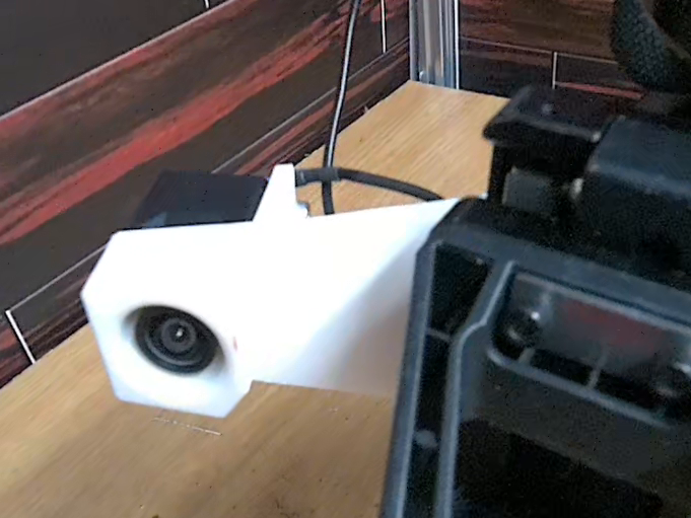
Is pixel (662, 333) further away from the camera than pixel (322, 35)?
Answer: No
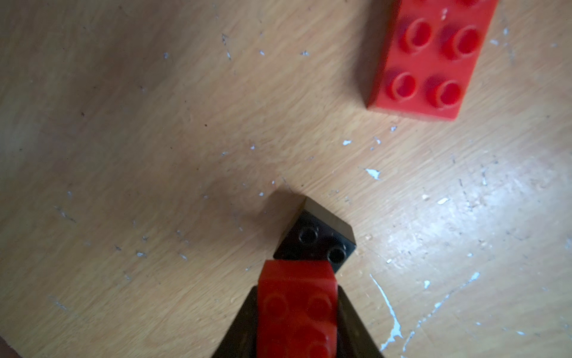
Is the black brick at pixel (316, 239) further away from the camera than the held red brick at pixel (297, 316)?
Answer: Yes
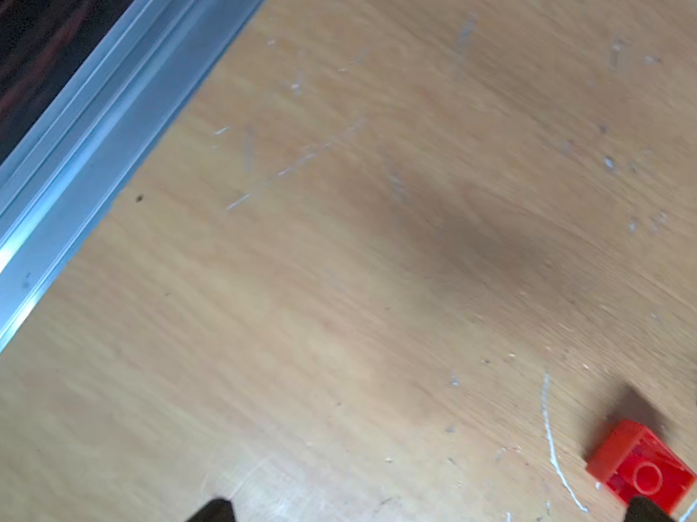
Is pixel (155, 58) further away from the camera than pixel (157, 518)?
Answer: Yes
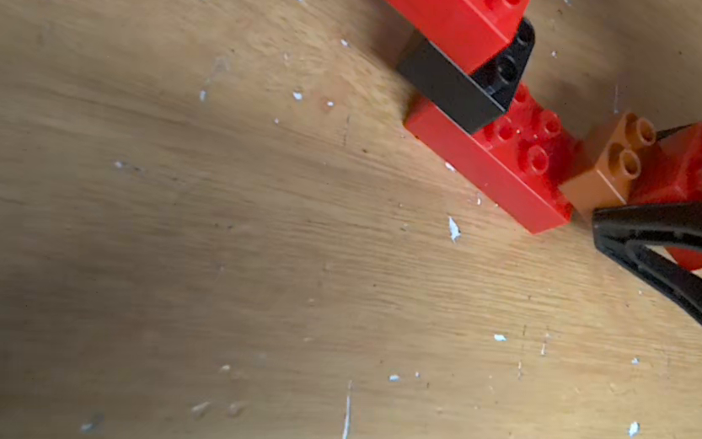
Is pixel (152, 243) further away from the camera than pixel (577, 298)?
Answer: No
